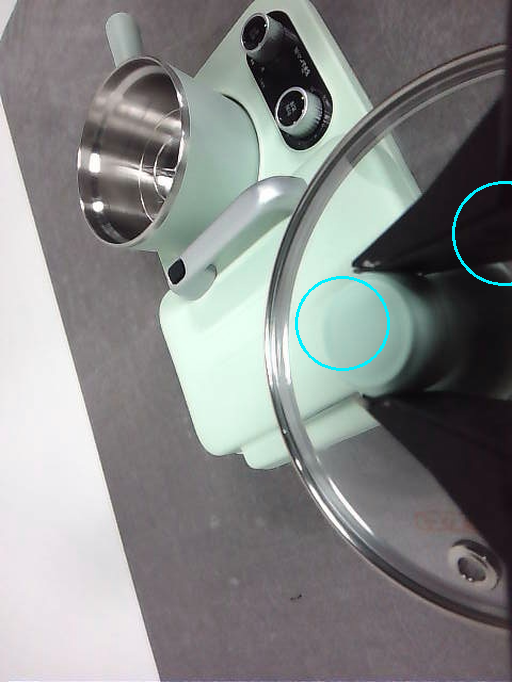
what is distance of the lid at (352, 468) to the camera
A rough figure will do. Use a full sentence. The estimated depth of the lid at (352, 468) from the camera is 7 in.
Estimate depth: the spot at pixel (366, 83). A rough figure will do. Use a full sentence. Looking through the camera, the spot at pixel (366, 83) is about 16 in away.
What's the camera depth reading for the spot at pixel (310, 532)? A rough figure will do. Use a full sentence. In this image, the depth of the spot at pixel (310, 532) is roughly 18 in.
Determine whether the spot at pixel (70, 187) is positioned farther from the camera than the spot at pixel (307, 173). Yes.
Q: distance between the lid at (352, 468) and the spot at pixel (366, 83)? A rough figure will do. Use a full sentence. The lid at (352, 468) and the spot at pixel (366, 83) are 14 in apart.
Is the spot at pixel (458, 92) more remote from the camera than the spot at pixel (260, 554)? No.
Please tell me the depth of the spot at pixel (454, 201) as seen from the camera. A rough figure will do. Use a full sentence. By my estimate, the spot at pixel (454, 201) is 3 in from the camera.
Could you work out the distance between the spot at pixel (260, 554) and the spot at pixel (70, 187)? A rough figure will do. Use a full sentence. The estimated distance from the spot at pixel (70, 187) to the spot at pixel (260, 554) is 24 in.
